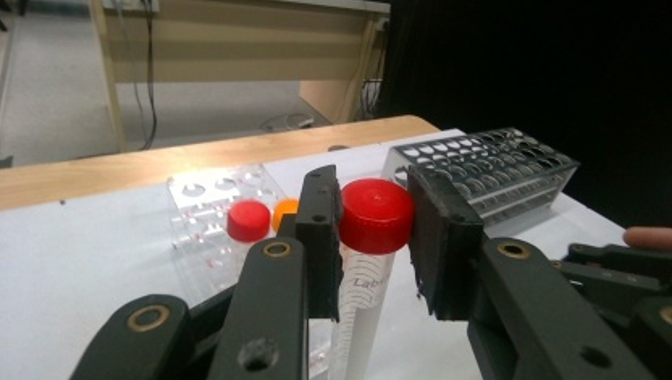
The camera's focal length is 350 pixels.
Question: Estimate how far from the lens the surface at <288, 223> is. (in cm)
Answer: 9.3

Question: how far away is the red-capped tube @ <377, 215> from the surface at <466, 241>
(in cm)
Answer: 2.8

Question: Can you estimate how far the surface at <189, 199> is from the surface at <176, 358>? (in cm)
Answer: 21.6

